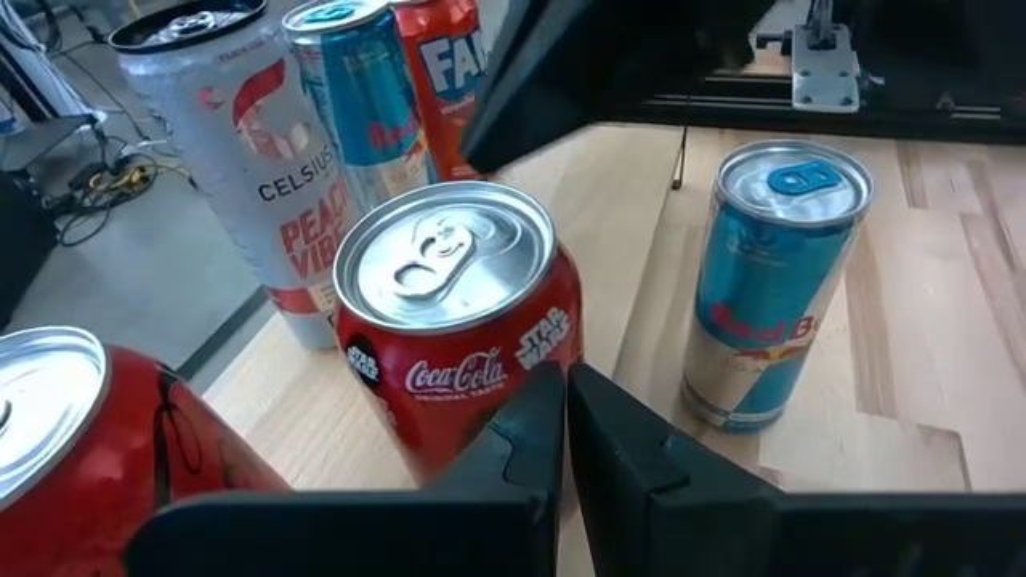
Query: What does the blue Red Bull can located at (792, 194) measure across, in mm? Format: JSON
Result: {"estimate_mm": 50}
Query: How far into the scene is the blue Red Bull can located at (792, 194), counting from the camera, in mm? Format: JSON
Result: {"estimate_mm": 181}
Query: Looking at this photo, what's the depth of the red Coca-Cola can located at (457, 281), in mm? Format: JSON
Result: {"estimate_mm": 117}
